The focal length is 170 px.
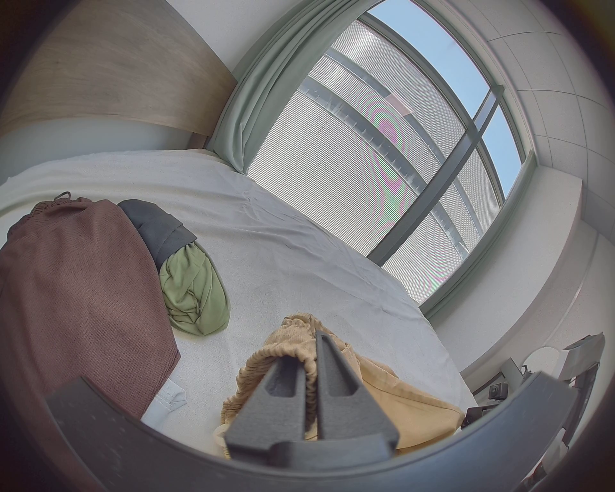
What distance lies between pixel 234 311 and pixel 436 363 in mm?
854

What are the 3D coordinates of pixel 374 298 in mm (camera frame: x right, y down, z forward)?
(292, 228, 675)

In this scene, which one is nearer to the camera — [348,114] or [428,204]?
[348,114]

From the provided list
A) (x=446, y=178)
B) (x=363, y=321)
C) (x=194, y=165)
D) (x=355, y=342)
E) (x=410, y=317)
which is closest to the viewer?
(x=355, y=342)

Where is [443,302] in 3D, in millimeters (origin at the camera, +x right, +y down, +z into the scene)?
(1537, 638, 1489)

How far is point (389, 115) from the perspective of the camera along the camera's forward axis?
948 mm

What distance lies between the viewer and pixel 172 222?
0.231 metres

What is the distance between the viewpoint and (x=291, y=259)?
1.642 feet

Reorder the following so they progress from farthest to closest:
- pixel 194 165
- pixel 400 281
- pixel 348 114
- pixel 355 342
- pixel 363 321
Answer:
1. pixel 400 281
2. pixel 348 114
3. pixel 194 165
4. pixel 363 321
5. pixel 355 342

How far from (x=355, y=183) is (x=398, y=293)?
869 millimetres

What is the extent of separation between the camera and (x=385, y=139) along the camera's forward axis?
3.404 feet

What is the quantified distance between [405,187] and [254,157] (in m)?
1.201

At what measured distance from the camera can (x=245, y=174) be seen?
100.8 cm

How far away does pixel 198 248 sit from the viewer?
0.270 m

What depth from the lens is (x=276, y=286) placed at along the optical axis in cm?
36.2

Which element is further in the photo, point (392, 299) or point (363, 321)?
point (392, 299)

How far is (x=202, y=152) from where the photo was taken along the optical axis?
2.444 feet

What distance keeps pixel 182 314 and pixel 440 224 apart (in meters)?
1.823

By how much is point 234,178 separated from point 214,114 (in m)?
0.460

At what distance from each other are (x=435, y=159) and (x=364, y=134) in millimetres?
735

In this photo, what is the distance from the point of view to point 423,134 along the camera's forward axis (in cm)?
102.0

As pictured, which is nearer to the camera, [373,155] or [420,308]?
[373,155]

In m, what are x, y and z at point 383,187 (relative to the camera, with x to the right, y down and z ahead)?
(0.610, -0.476, 1.217)
